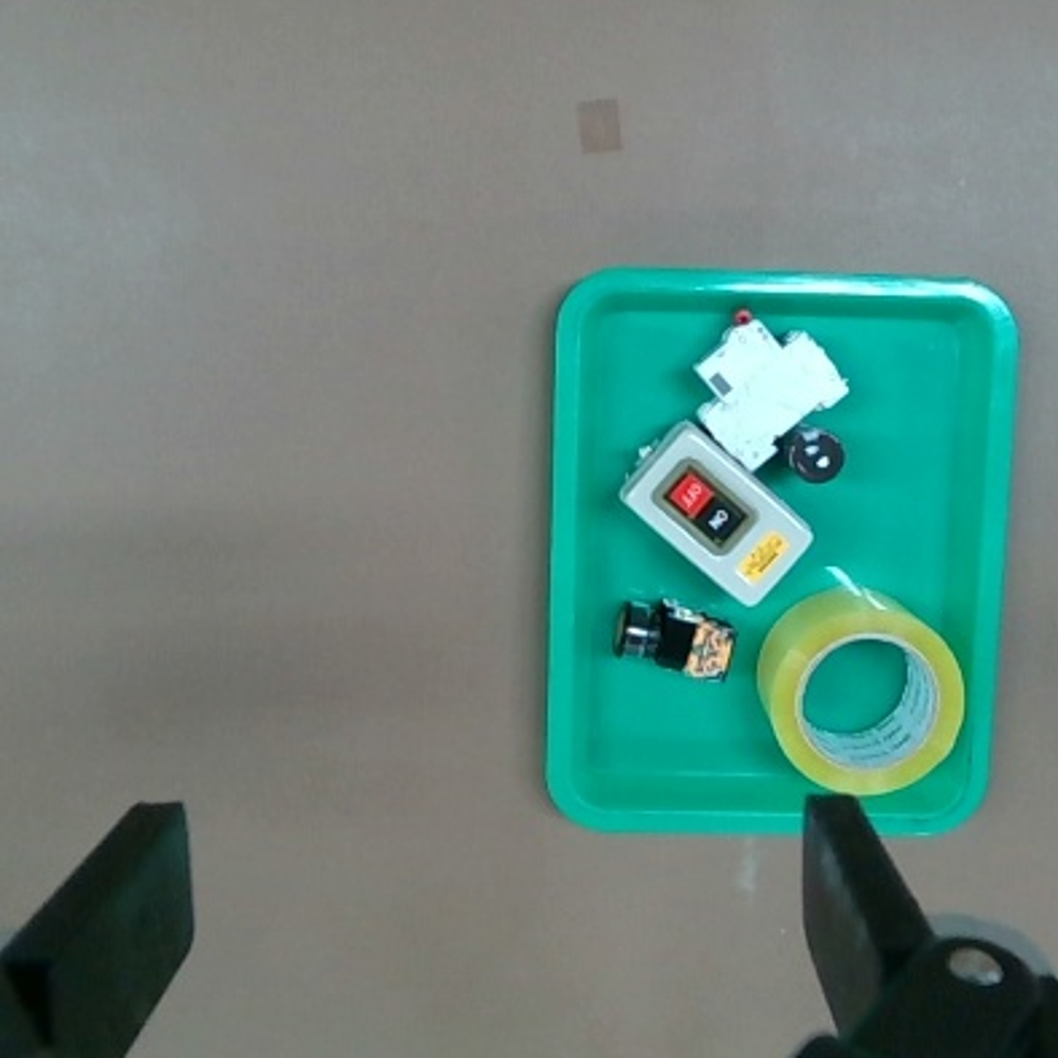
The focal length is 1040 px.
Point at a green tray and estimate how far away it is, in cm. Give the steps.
Pixel: (589, 573)
Endpoints: (773, 830), (788, 274)
Size in the image = √((788 - 773)² + (830 - 274)²) = 556 px
Real size ≈ 33.1 cm
Depth = focal length × real size / size in the image = 1040 × 33.1 / 556 = 61.9 cm
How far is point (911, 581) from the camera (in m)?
0.63
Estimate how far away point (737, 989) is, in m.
0.66
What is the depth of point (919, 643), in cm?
58.0
